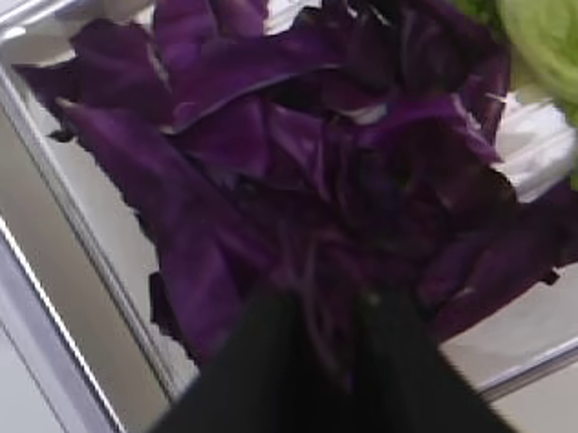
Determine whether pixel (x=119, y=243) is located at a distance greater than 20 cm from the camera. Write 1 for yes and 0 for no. 1
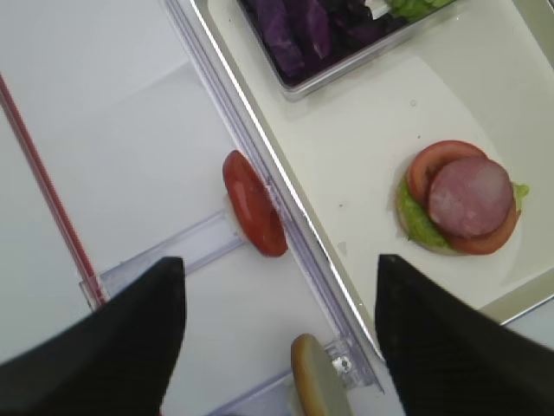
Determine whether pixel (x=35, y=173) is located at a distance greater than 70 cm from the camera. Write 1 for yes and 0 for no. 0
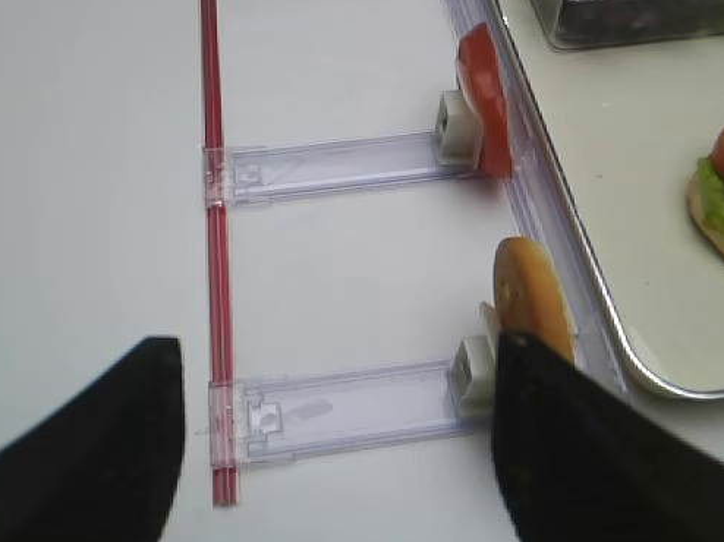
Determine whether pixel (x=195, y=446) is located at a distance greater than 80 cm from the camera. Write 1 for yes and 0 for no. 0
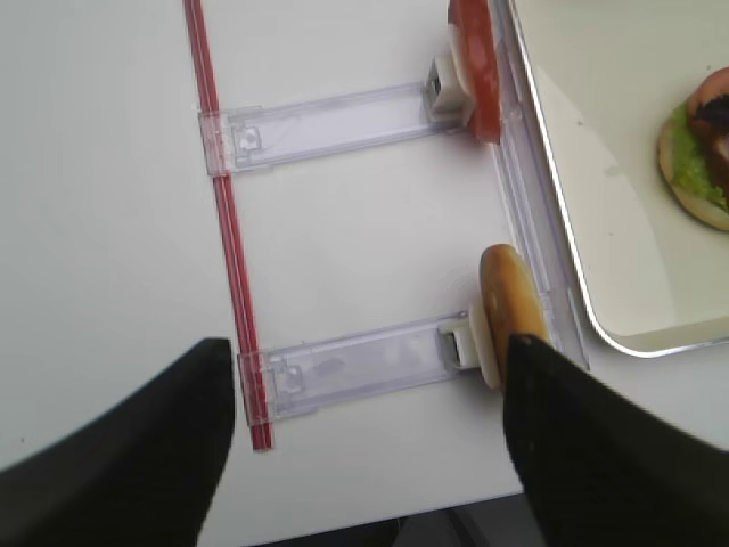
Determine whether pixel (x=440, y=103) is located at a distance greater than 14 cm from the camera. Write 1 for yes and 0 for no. 1
